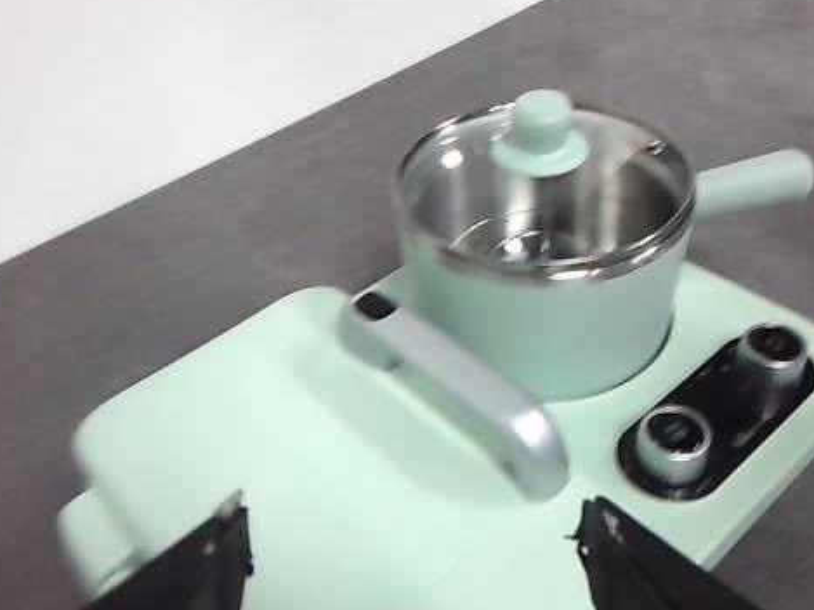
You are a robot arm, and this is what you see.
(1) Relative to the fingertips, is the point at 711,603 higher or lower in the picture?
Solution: lower
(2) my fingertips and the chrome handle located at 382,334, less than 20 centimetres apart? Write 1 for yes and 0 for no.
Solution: 0
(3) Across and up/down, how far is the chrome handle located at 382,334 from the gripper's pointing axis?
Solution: left 1.8 centimetres / down 6.0 centimetres
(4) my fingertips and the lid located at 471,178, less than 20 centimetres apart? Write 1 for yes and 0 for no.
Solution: 0
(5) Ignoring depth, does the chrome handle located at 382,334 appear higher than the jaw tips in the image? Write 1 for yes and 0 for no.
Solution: 1
